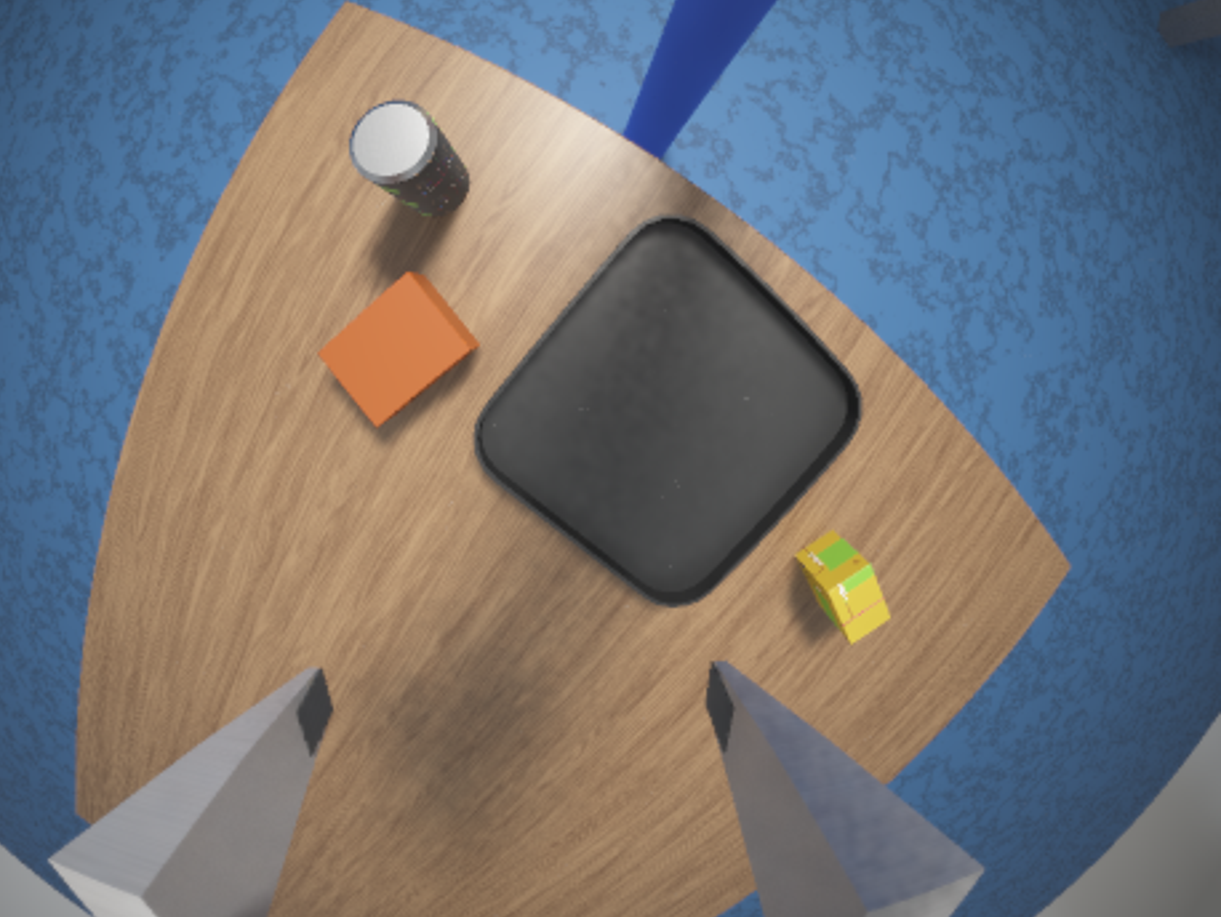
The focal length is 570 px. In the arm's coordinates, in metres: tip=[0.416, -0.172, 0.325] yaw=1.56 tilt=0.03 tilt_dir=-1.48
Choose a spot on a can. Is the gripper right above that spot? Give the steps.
Can: at (409, 158)
Spot straight below the gripper: (543, 432)
Offset right in the image ~ -0.066 m
Offset up in the image ~ 0.189 m
Image right, in the arm's axes = (cos(yaw), sin(yaw)) = (cos(1.56), sin(1.56)) = (0.011, 1.000)
Image up, in the arm's axes = (-sin(yaw), cos(yaw)) = (-1.000, 0.011)
Move = offset right * image right + offset up * image up = -0.066 * (0.011, 1.000) + 0.189 * (-1.000, 0.011) = (-0.190, -0.064) m
Target = tip + move = (0.416, -0.172) + (-0.190, -0.064) = (0.226, -0.236) m
Distance to move = sqrt((-0.190)**2 + (-0.064)**2) = 0.200 m
Lined up (within 0.02 m)? 0.200 >= 0.02, so no
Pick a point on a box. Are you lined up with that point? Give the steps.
Box: at (398, 347)
Spot straight below the gripper: (543, 432)
Offset right in the image ~ -0.100 m
Offset up in the image ~ 0.076 m
Image right, in the arm's axes = (cos(yaw), sin(yaw)) = (cos(1.56), sin(1.56)) = (0.011, 1.000)
Image up, in the arm's axes = (-sin(yaw), cos(yaw)) = (-1.000, 0.011)
Move = offset right * image right + offset up * image up = -0.100 * (0.011, 1.000) + 0.076 * (-1.000, 0.011) = (-0.077, -0.099) m
Target = tip + move = (0.416, -0.172) + (-0.077, -0.099) = (0.339, -0.271) m
Distance to move = sqrt((-0.077)**2 + (-0.099)**2) = 0.125 m
Lined up (within 0.02 m)? 0.125 >= 0.02, so no
